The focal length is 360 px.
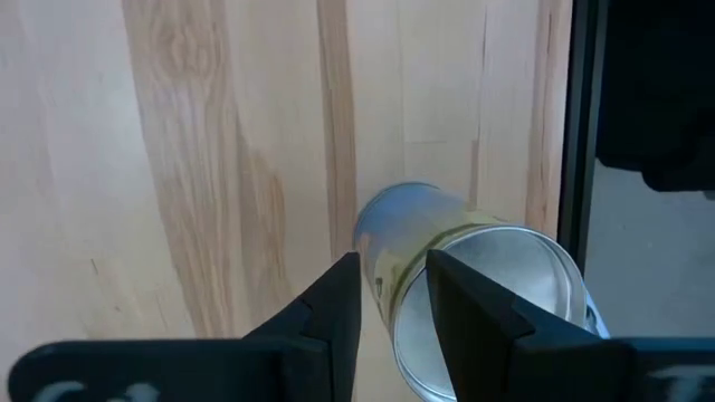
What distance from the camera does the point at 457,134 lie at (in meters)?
0.203

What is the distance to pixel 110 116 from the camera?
17.3 centimetres

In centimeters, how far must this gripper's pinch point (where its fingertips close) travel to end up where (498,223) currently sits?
3.7

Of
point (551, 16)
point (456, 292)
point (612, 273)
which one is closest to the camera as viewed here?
point (456, 292)

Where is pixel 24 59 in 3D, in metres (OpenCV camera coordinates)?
(-0.153, -0.066, 0.163)

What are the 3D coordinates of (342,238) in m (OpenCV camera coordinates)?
(-0.010, 0.019, 0.202)

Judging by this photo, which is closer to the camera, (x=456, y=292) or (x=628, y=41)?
(x=456, y=292)

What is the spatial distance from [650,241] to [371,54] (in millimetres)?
219

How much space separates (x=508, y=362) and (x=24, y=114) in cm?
22.1

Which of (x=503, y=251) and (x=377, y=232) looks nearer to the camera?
(x=503, y=251)

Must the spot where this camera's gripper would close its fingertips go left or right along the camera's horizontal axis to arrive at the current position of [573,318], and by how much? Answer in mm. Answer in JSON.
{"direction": "right", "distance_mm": 64}

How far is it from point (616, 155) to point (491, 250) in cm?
15.8

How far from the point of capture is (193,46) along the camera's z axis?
174 millimetres

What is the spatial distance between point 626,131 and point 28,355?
278mm

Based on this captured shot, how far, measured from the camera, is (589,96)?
0.209 m

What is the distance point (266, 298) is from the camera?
0.201 meters

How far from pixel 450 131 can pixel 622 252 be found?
146 mm

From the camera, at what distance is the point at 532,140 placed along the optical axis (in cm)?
21.0

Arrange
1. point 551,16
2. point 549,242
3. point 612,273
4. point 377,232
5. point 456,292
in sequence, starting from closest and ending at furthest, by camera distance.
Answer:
point 456,292 → point 549,242 → point 377,232 → point 551,16 → point 612,273

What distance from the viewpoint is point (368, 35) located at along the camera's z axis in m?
0.186

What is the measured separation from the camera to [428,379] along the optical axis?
119 mm

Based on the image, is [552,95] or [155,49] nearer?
[155,49]

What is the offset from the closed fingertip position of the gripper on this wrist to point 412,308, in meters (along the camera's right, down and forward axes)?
(0.007, 0.014, 0.007)

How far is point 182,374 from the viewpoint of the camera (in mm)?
36

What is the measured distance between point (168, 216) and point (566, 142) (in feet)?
0.745

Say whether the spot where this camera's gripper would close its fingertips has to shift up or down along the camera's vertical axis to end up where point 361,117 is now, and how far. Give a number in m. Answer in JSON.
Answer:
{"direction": "up", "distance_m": 0.065}

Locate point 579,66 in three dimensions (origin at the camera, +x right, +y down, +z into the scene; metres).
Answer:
(0.125, -0.079, 0.205)
